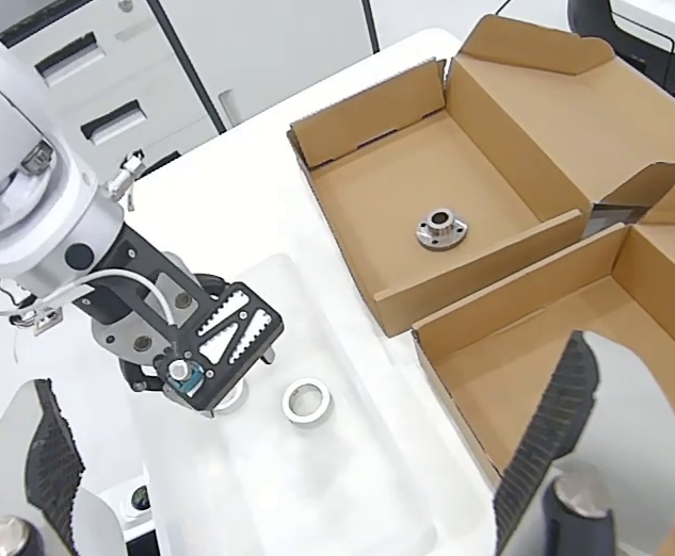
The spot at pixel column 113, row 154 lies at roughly 112 cm from the camera.
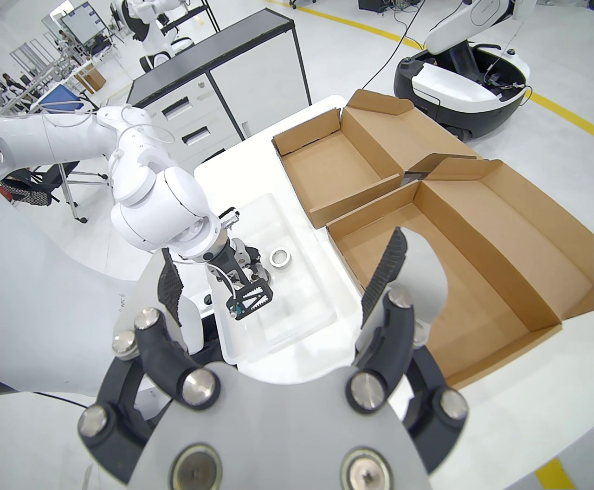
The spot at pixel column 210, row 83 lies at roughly 84 cm from the camera.
